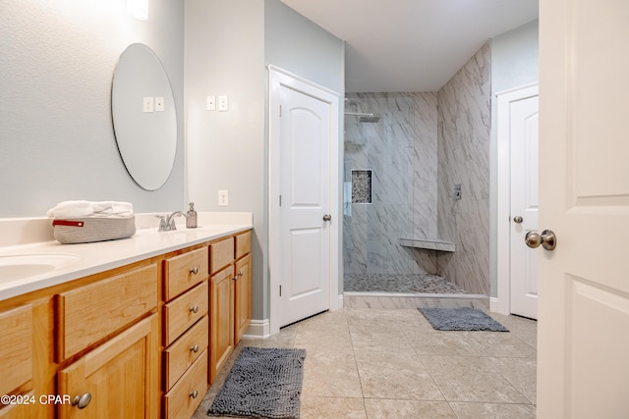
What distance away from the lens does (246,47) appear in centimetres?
220

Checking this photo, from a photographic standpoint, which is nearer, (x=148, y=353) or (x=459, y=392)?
(x=148, y=353)

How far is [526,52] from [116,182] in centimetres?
332

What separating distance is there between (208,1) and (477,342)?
323cm

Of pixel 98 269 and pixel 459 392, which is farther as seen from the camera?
pixel 459 392

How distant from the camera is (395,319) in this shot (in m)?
2.58

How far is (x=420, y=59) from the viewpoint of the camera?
10.8 ft

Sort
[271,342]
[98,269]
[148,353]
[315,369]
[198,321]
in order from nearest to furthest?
[98,269] < [148,353] < [198,321] < [315,369] < [271,342]

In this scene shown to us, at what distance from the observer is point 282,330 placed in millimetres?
2318

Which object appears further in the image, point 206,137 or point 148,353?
point 206,137

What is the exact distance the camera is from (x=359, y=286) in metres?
3.60

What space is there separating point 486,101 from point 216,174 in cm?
265

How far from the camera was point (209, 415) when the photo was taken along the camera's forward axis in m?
1.36

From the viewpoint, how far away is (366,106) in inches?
173

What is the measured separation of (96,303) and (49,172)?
0.83m

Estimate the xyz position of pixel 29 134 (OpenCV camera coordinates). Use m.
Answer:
(-1.09, -0.29, 1.12)

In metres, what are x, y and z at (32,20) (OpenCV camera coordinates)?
(-1.09, -0.73, 1.13)

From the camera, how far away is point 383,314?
2707 millimetres

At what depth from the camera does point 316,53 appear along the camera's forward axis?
8.59ft

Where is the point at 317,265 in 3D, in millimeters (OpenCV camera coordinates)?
(31, 508, 2656)

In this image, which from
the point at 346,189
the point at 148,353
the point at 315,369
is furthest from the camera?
the point at 346,189

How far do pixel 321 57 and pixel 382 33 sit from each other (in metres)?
0.65

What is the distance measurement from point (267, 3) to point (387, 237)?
326 cm
